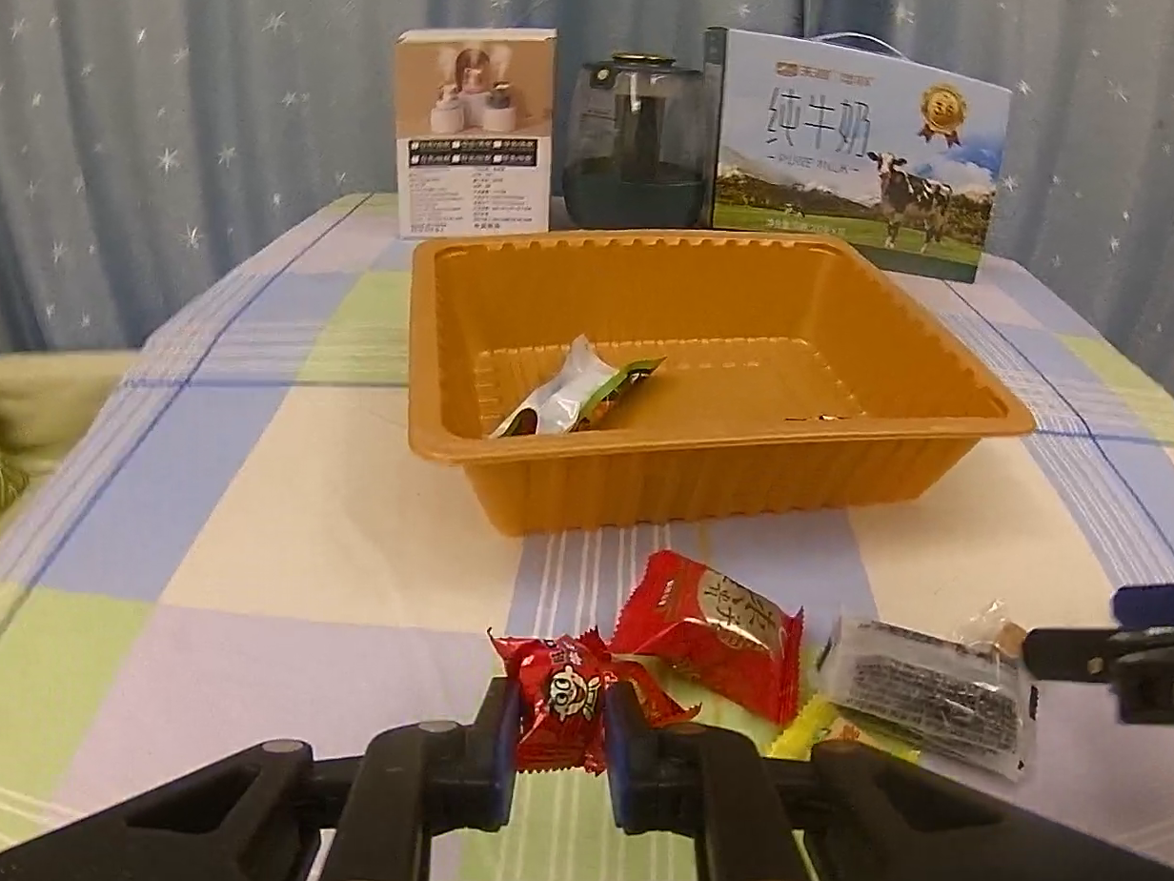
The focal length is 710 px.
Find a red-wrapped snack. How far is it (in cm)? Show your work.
Location: (687, 614)
Edges: (700, 682), (742, 586)
Size in pixels = √((742 - 700)² + (682 - 586)²) = 105 px
Actual size ≈ 3.5 cm
Depth = focal length × actual size / size in pixels = 710 × 3.5 / 105 = 23.7 cm
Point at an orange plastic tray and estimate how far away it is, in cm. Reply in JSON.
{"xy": [803, 386], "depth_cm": 39.8}
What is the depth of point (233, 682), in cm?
23.3
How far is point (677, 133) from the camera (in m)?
0.530
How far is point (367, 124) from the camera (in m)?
0.717
